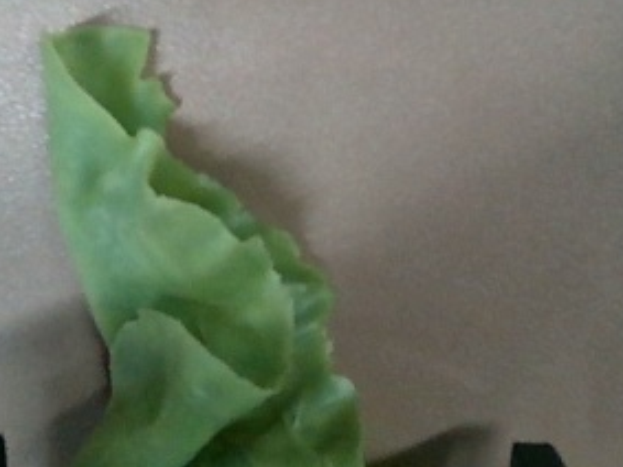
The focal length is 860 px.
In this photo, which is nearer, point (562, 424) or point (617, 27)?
point (617, 27)

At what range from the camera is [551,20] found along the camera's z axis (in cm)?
13.8

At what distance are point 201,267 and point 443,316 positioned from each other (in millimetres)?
45

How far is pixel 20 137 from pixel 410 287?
0.073m

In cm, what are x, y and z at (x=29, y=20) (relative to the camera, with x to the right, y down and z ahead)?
(-4.7, -3.6, 14.1)

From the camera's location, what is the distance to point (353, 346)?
15.6 centimetres

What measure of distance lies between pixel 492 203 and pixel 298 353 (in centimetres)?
4.2

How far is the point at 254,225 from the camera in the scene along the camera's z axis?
0.145 meters

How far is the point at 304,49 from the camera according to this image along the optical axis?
0.462 feet

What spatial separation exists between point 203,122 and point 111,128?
1.6 centimetres

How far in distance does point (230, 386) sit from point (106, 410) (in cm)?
2.7

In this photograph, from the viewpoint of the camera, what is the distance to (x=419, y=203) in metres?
0.148

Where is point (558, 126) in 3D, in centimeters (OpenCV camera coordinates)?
(4.2, -1.8, 14.3)

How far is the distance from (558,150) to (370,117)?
0.032 meters

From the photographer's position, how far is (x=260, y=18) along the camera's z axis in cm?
14.0

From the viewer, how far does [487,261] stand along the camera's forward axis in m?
0.150

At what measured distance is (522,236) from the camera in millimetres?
149

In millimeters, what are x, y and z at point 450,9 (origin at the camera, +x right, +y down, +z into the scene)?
(23, -37, 138)

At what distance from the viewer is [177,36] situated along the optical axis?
141 millimetres
